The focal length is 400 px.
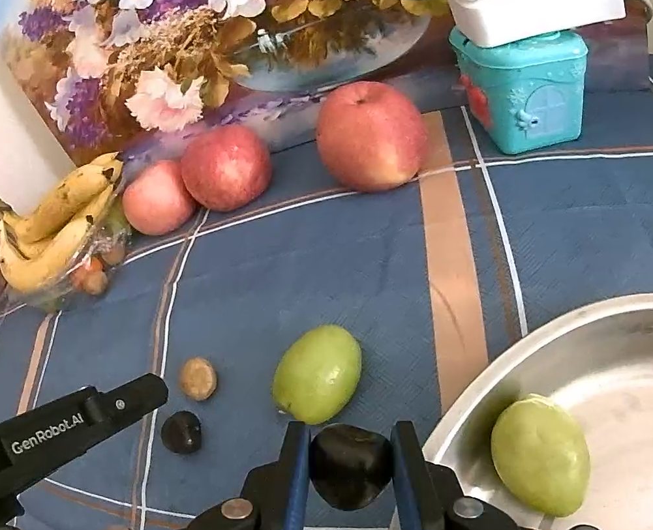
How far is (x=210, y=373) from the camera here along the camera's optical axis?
0.734ft

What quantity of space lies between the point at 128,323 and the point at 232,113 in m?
0.201

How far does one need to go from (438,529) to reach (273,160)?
334mm

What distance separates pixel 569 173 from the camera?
0.221 meters

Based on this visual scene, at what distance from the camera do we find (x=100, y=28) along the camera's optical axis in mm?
275

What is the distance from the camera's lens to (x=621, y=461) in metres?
0.123

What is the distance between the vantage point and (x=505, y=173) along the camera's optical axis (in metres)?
0.238

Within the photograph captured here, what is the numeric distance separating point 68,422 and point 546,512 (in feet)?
0.583

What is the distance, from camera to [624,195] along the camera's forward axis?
194mm

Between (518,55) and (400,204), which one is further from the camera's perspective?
(400,204)

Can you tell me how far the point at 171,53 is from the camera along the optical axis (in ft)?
0.975

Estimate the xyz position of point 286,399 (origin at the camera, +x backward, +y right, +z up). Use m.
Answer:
(-0.178, -0.019, -0.062)

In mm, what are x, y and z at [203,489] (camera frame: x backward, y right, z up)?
(-192, -71, -123)

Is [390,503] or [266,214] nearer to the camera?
[390,503]

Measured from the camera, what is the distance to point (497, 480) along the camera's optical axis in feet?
0.456

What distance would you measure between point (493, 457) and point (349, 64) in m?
0.292

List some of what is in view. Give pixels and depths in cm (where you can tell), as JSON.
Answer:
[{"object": "green fruit", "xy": [540, 462], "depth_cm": 11.6}, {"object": "steel bowl", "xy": [640, 310], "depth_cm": 13.1}, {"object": "teal box", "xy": [524, 88], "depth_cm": 20.8}, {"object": "flower painting", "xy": [243, 0], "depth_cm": 26.3}, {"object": "white power strip", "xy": [533, 3]}]

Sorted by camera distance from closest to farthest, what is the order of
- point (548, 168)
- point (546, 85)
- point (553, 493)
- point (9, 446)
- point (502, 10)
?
point (9, 446) → point (553, 493) → point (502, 10) → point (546, 85) → point (548, 168)
